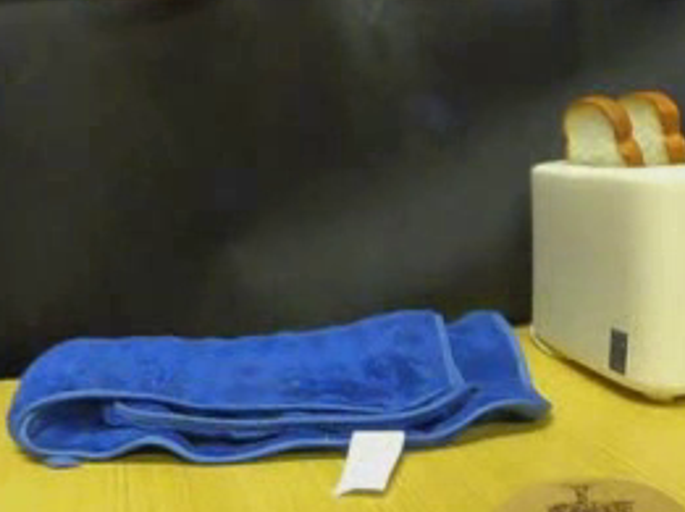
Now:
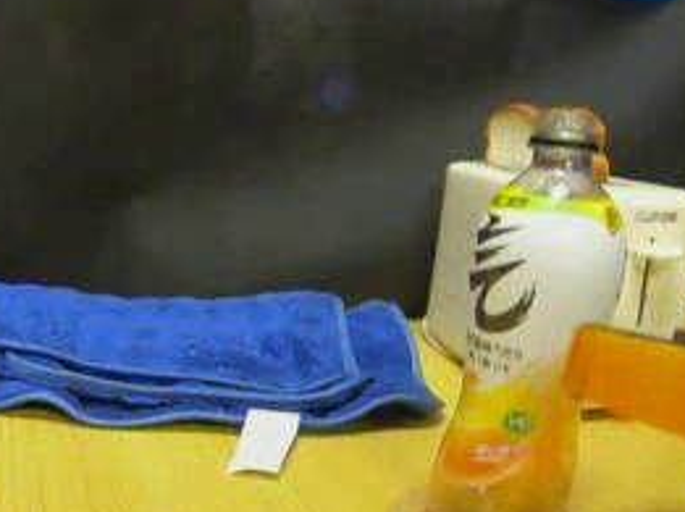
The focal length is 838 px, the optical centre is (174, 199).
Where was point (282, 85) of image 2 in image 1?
[359, 112]
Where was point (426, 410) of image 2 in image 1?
[533, 414]
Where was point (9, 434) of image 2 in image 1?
[122, 479]
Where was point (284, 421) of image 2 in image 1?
[389, 439]
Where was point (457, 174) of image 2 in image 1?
[541, 176]
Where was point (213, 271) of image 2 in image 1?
[320, 302]
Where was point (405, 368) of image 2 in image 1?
[511, 375]
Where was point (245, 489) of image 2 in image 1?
[351, 509]
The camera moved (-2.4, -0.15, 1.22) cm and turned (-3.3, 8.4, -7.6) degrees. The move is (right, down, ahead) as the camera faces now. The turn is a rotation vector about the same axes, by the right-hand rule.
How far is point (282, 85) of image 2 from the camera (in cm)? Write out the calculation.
Same point in image 1: (359, 112)
Lens distortion: too large to triangulate
Estimated depth ≈ 65.9 cm
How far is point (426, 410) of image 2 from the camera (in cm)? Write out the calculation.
Same point in image 1: (533, 414)
Lens distortion: too large to triangulate
Estimated depth ≈ 47.5 cm
